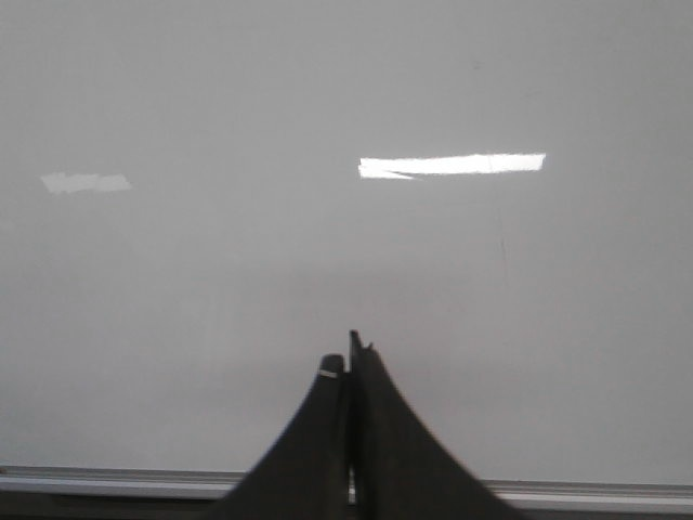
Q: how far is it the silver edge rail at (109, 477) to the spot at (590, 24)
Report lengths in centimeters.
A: 43.9 centimetres.
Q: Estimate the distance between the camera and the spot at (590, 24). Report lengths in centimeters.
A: 32.6 centimetres.
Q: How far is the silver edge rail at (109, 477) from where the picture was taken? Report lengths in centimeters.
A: 38.4 centimetres.
